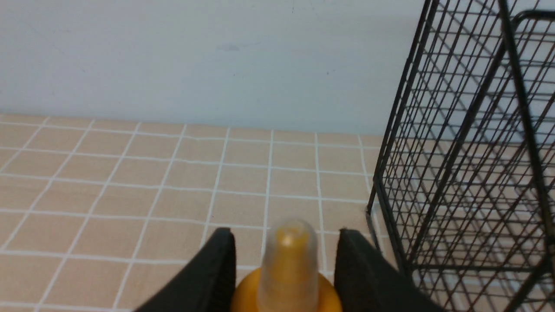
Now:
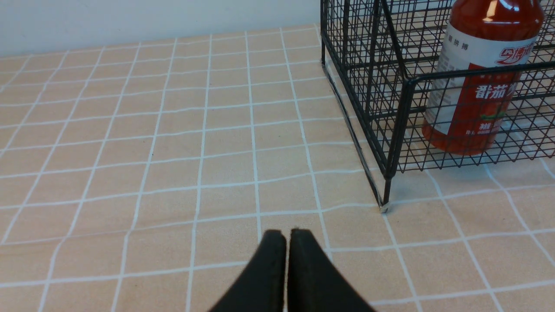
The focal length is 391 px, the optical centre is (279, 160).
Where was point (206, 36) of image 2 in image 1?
[223, 130]
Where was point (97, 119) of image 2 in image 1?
[41, 251]
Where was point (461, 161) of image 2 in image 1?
out of view
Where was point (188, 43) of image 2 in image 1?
[199, 137]
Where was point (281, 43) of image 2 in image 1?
[314, 162]
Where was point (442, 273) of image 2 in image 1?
out of view
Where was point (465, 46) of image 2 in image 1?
out of view
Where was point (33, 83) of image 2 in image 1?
out of view
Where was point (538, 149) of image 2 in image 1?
out of view
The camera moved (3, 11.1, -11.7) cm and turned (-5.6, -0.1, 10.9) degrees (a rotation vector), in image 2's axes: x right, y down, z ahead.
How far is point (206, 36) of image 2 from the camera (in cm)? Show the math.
In image 1: (223, 130)
Lens distortion: small
Corrected for the turn = (223, 130) rotated by (5.6, 0.1, -10.9) degrees = (215, 103)
Disparity in y = 103 - 36 = 67 px
Pixels from centre = 103 - 160 = -57 px
Depth = (focal length × move down - pixels from centre × move ahead) / disparity = (391 × 11.1 - (-57) × (-11.7)) / 67 = (4340.1 - 666.9) / 67 = 3673.2 / 67 = 54.8 cm
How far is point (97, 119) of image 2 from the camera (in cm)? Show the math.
In image 1: (41, 251)
Lens distortion: small
Corrected for the turn = (41, 251) rotated by (5.6, 0.1, -10.9) degrees = (65, 254)
Disparity in y = 254 - 119 = 135 px
Pixels from centre = 254 - 160 = 94 px
Depth = (focal length × move down - pixels from centre × move ahead) / disparity = (391 × 11.1 - 94 × (-11.7)) / 135 = (4340.1 - (-1099.8)) / 135 = 5439.9 / 135 = 40.3 cm
